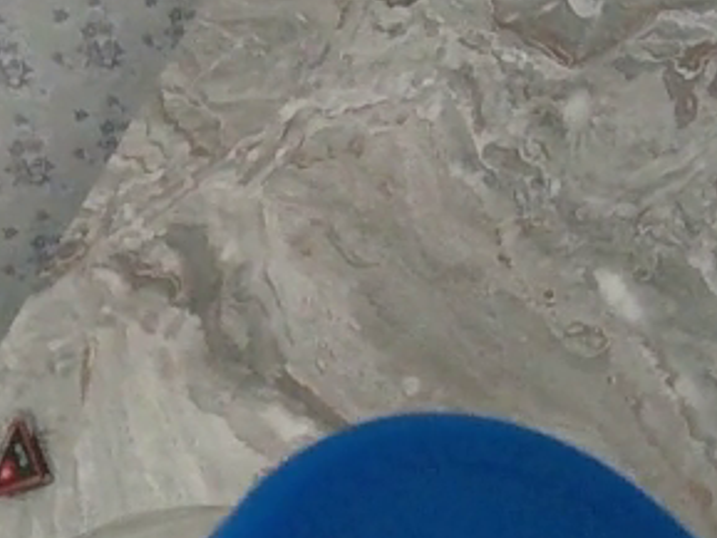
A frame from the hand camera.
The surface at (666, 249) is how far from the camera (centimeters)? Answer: The estimated depth of the surface at (666, 249) from the camera is 47.9 cm.
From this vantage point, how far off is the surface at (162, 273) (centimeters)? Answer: The surface at (162, 273) appears at a camera distance of 66.9 cm.
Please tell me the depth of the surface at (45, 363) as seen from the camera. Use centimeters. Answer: From the look of it, the surface at (45, 363) is 70.3 cm from the camera.
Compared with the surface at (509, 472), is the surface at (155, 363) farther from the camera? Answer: Yes
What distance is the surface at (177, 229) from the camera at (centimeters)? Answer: The distance between the camera and the surface at (177, 229) comes out to 67.9 cm.
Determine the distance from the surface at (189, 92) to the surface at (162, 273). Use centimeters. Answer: The direct distance between the surface at (189, 92) and the surface at (162, 273) works out to 15.6 cm.
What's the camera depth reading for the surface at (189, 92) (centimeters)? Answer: The distance between the lens and the surface at (189, 92) is 73.7 cm.
